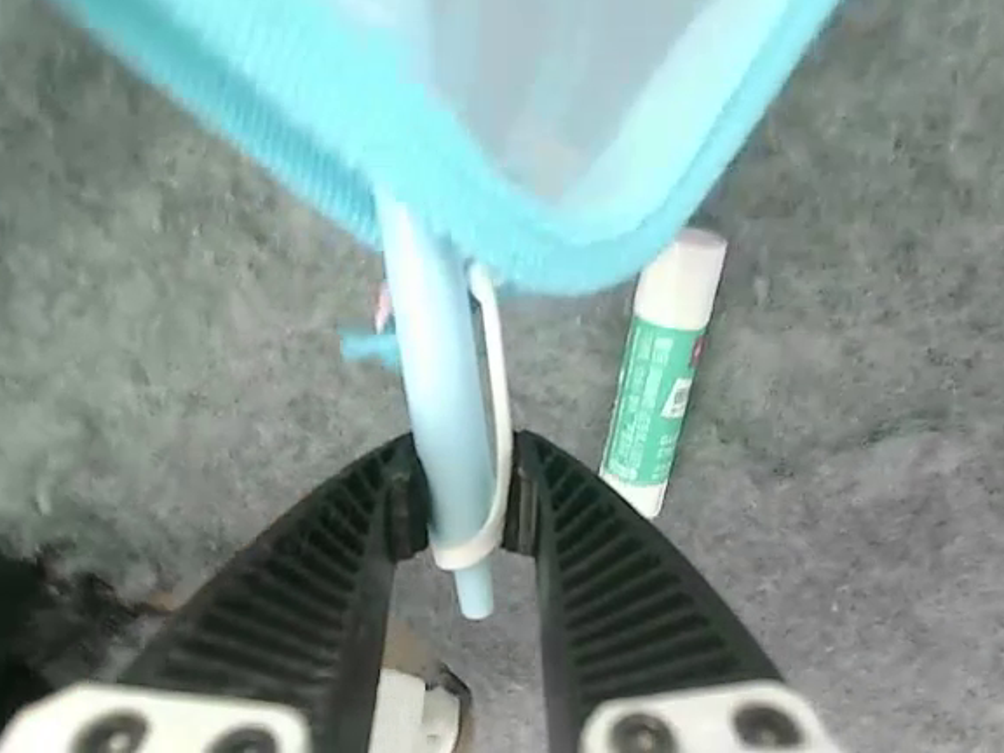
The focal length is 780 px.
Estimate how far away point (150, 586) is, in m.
0.26
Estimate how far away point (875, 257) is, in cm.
21.1
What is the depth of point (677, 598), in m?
0.10
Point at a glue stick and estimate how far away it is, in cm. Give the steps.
Location: (675, 291)
Opposite edges: (623, 360), (692, 378)
Apparent span = sqrt((692 - 623)^2 + (378 - 360)^2) = 71 px
Real span: about 1.9 cm
Depth = focal length * real span / apparent span = 780 * 1.9 / 71 = 20.9 cm
